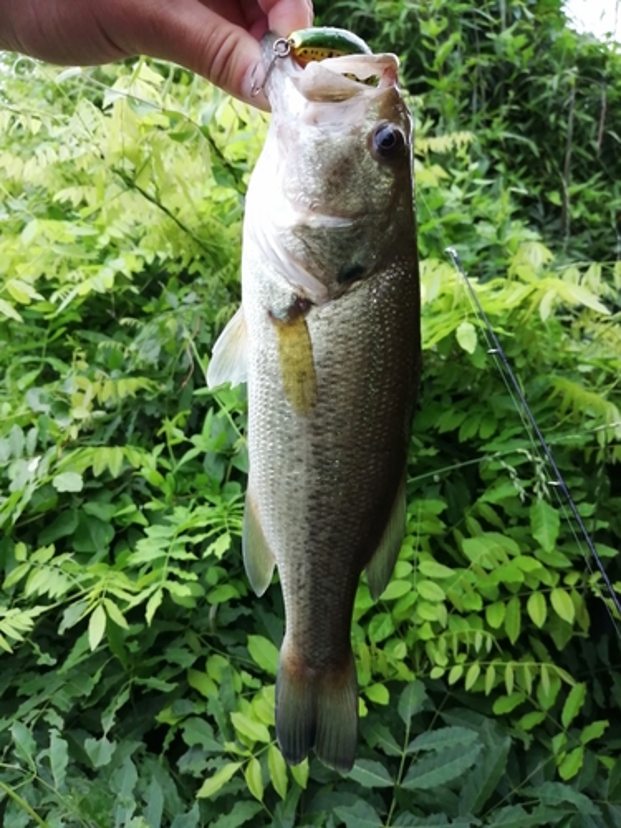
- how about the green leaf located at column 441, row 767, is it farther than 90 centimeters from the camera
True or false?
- false
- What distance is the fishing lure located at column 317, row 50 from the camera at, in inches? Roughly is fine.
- 22 inches.
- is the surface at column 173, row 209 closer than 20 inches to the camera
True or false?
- false
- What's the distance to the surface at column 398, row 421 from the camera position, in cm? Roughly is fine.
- I'd say 58 centimeters.
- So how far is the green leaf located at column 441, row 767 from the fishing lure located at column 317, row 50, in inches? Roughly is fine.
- Close to 17 inches.
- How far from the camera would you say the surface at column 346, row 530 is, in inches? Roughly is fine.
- It's 23 inches away.
